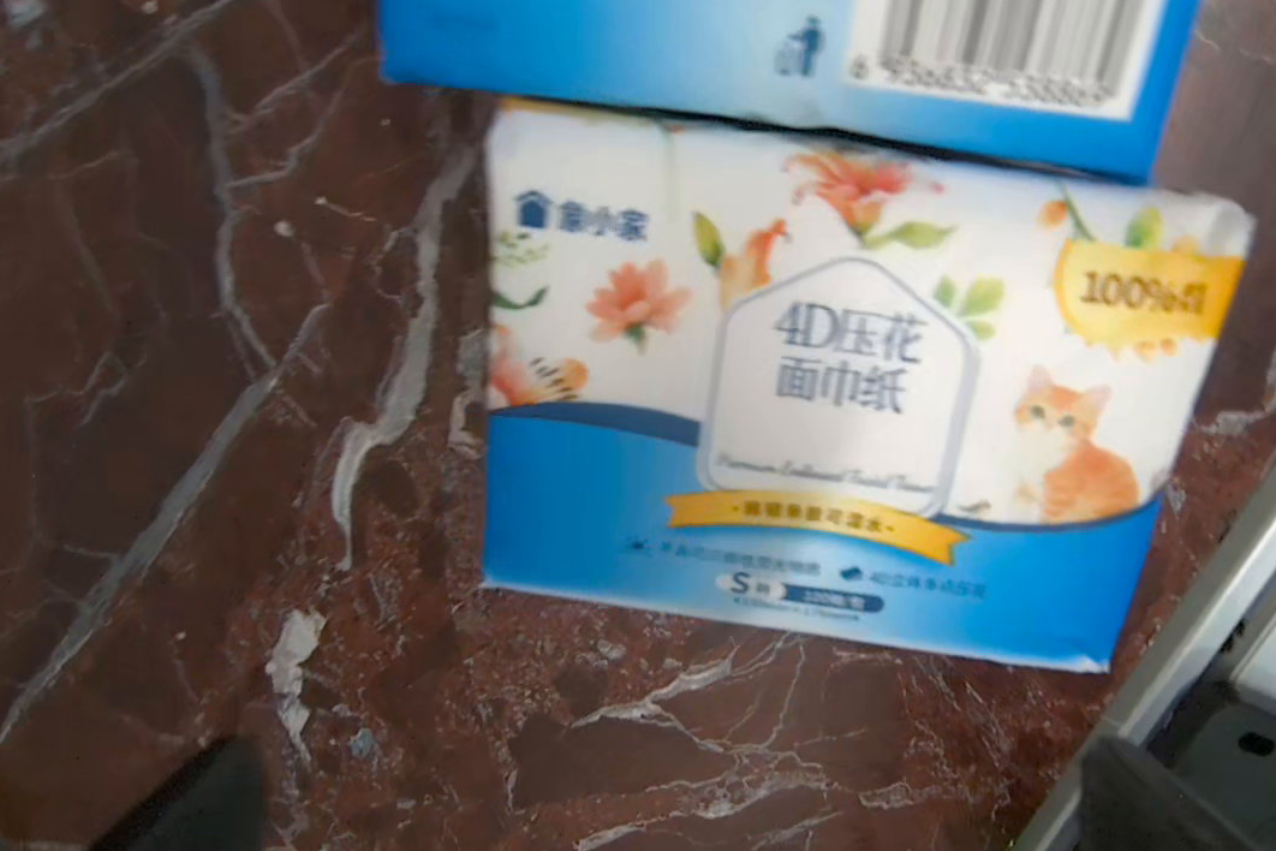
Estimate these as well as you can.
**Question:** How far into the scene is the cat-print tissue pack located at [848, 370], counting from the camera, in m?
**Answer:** 0.140

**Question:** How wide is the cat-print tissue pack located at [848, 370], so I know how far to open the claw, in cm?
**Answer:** 8.6

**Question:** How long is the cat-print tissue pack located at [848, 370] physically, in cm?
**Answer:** 12.4

